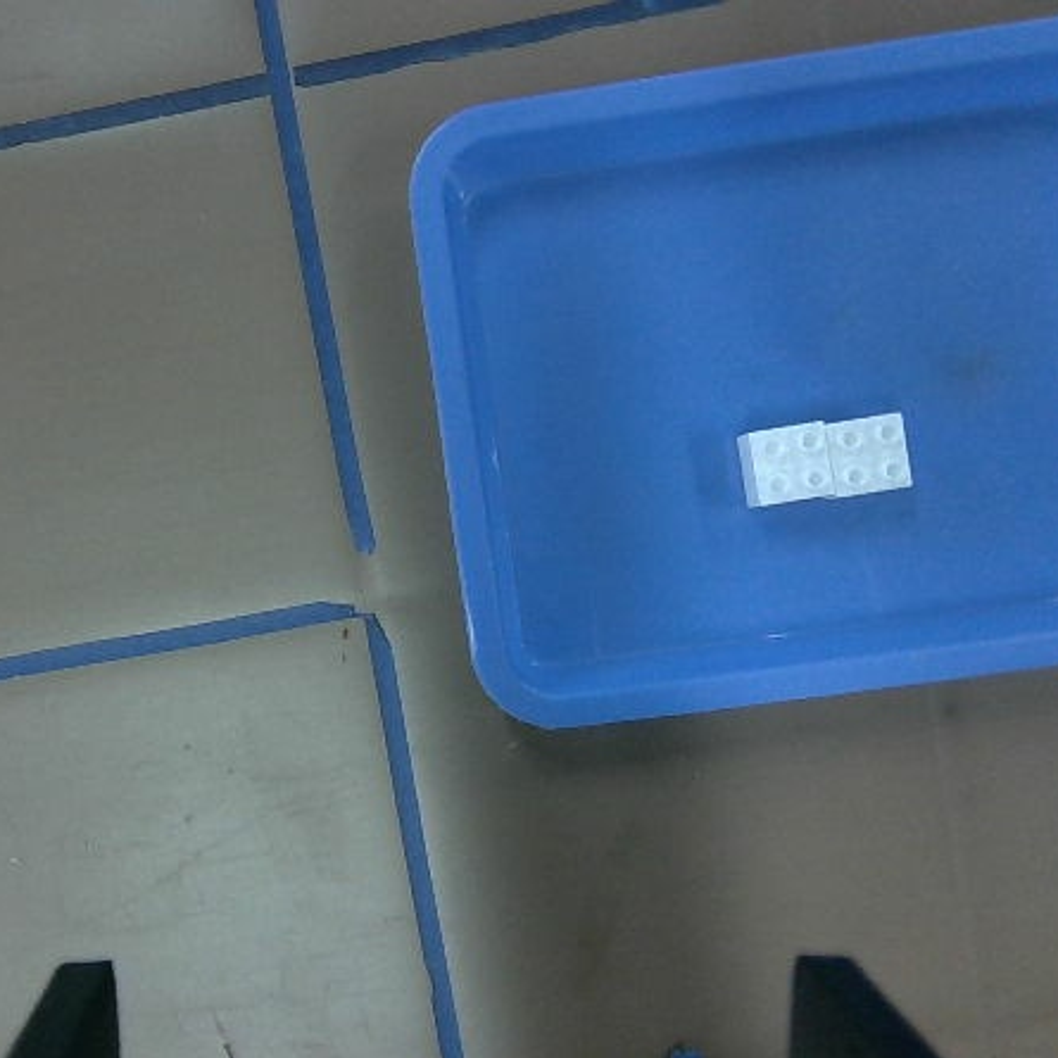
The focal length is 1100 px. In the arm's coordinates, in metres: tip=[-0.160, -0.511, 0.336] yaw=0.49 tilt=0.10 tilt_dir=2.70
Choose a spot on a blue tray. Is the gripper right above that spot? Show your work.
Blue tray: at (678, 262)
Going straight down, the gripper lands at: (448, 680)
Gap right in the picture ≈ 0.104 m
Gap up in the picture ≈ 0.188 m
Picture right, in the arm's axes = (cos(yaw), sin(yaw)) = (cos(0.49), sin(0.49)) = (0.882, 0.471)
Picture up, in the arm's axes = (-sin(yaw), cos(yaw)) = (-0.471, 0.882)
Move = gap right · picture right + gap up · picture up = 0.104 · (0.882, 0.471) + 0.188 · (-0.471, 0.882) = (0.003, 0.215) m
New position = tip + move = (-0.160, -0.511) + (0.003, 0.215) = (-0.157, -0.296) m
Length of the move = √(0.003² + 0.215²) = 0.215 m
Lined up (within 0.02 m)? 0.215 ≥ 0.02, so no
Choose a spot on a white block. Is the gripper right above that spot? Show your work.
White block: at (868, 450)
Going straight down, the gripper lands at: (448, 680)
Gap right in the picture ≈ 0.180 m
Gap up in the picture ≈ 0.102 m
Picture right, in the arm's axes = (cos(yaw), sin(yaw)) = (cos(0.49), sin(0.49)) = (0.882, 0.471)
Picture up, in the arm's axes = (-sin(yaw), cos(yaw)) = (-0.471, 0.882)
Move = gap right · picture right + gap up · picture up = 0.180 · (0.882, 0.471) + 0.102 · (-0.471, 0.882) = (0.111, 0.175) m
New position = tip + move = (-0.160, -0.511) + (0.111, 0.175) = (-0.049, -0.336) m
Length of the move = √(0.111² + 0.175²) = 0.207 m
Lined up (within 0.02 m)? 0.207 ≥ 0.02, so no
